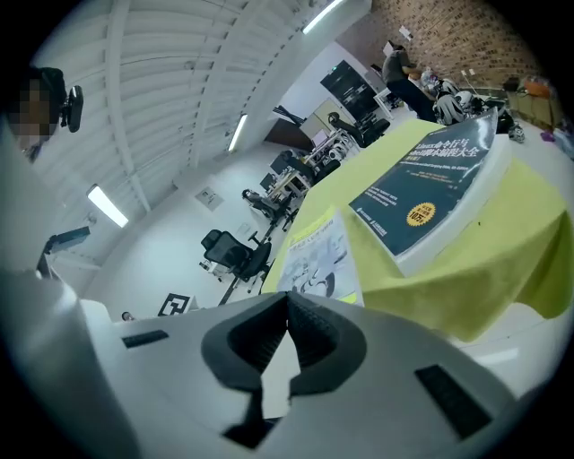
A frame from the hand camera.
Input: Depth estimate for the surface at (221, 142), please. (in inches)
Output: It's 137.6 in away.
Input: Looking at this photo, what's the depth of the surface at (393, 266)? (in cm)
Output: 15.0 cm from the camera.
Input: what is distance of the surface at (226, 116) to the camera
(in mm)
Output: Close to 2673 mm.
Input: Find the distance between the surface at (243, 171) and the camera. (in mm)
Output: I'd say 4134 mm.
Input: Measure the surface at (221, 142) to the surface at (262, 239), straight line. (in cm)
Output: Close to 323.7 cm.
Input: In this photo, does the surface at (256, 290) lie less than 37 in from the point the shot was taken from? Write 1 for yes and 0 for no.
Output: 0
